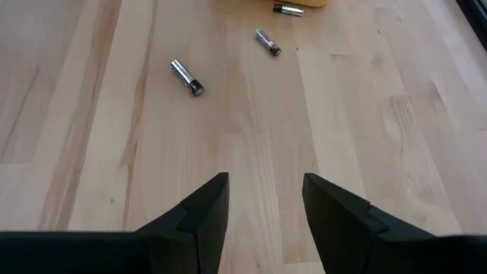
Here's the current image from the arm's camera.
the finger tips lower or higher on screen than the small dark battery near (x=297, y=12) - lower
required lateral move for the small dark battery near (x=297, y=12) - right
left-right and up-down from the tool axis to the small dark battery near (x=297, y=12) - right: 3 inches and up: 4 inches
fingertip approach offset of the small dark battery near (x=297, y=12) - 12 inches
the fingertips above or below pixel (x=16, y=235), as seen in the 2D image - above
